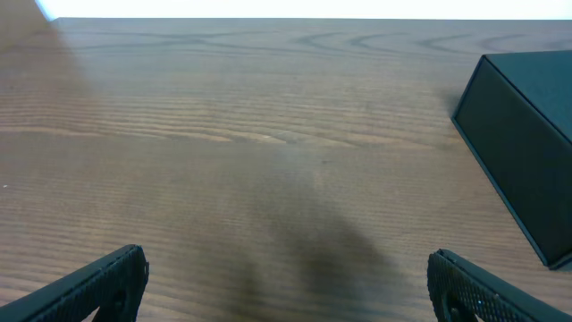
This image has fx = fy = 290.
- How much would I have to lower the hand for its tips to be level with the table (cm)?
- The tool tip's height over the table is 12.9 cm.
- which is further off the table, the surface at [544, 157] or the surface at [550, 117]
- The one that's higher is the surface at [550, 117].
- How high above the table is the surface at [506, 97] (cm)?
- Measured up from the table, the surface at [506, 97] is at 7.0 cm.
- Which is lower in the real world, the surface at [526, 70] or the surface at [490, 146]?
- The one that's lower is the surface at [490, 146].
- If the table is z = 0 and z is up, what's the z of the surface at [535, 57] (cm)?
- Relative to the table, the height of the surface at [535, 57] is 8.3 cm.
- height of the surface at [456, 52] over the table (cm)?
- Relative to the table, the height of the surface at [456, 52] is 0.0 cm.
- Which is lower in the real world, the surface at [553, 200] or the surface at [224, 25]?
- The one that's lower is the surface at [224, 25].
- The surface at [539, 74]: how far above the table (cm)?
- Relative to the table, the height of the surface at [539, 74] is 8.2 cm.
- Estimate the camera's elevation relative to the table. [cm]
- The camera is 22.1 cm above the table.
